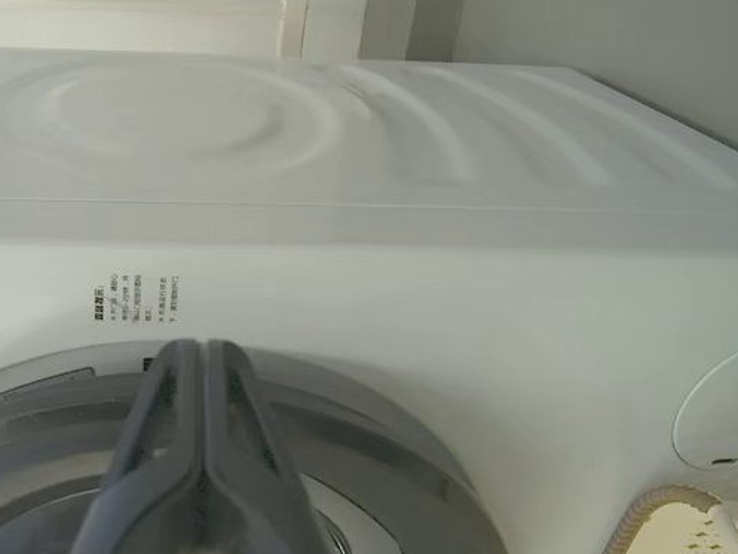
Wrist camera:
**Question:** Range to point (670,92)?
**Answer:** 66.3cm.

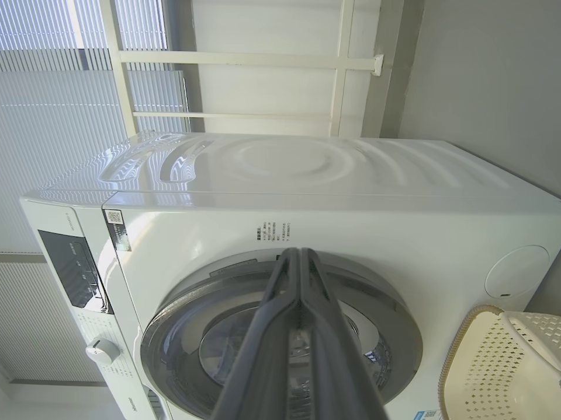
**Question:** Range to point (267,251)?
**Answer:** 38.9cm.

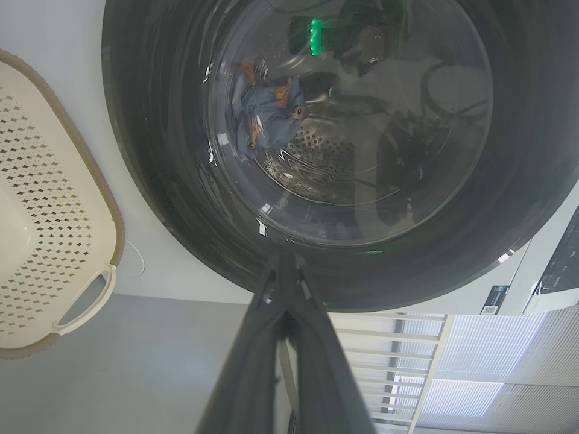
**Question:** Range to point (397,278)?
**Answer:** 36.6cm.

